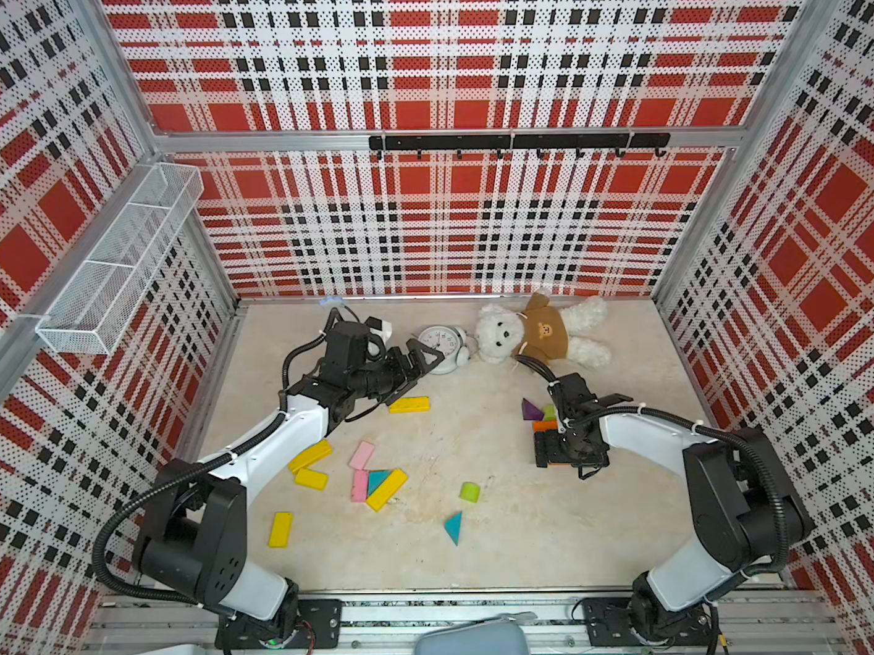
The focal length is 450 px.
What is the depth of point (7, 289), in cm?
61.1
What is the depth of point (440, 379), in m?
1.08
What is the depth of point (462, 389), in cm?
105.7
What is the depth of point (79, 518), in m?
0.73
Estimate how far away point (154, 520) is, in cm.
44.9
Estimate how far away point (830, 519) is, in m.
0.76
